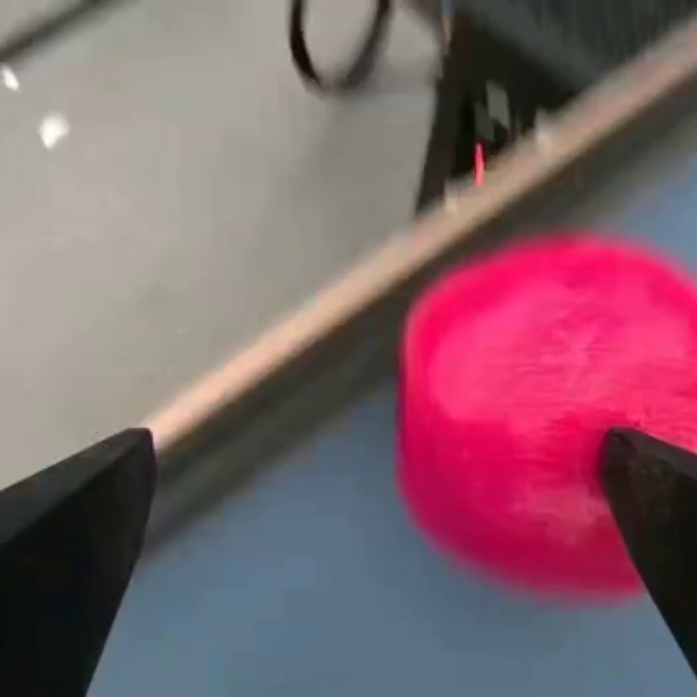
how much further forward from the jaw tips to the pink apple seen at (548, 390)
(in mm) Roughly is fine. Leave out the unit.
9
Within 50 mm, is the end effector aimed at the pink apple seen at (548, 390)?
Yep
